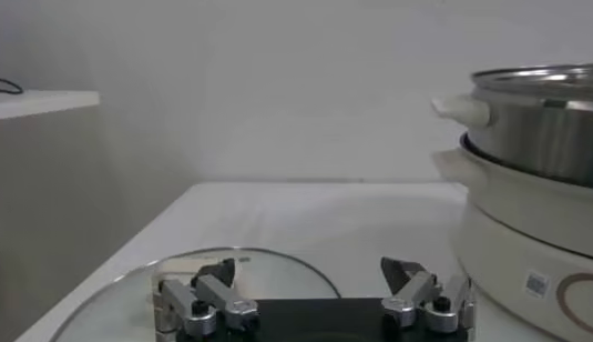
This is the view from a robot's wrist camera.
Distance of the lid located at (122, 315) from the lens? Looks like 363mm.
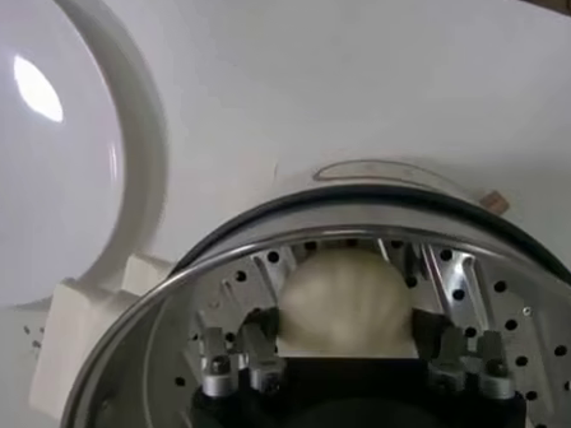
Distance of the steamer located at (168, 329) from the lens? Looks like 260mm.
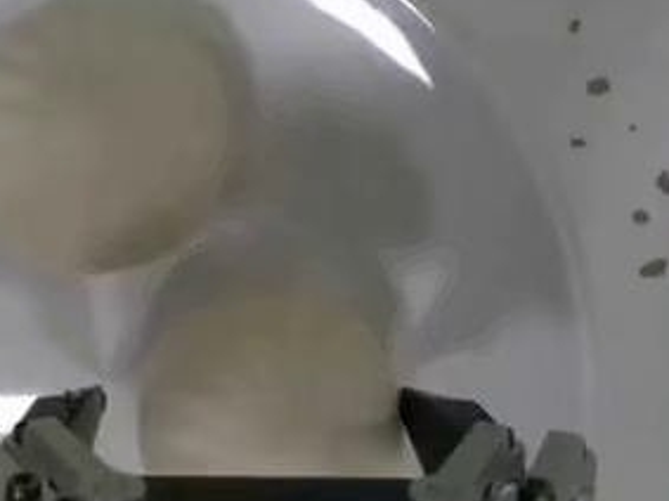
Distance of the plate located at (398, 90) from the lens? Looks like 246mm.
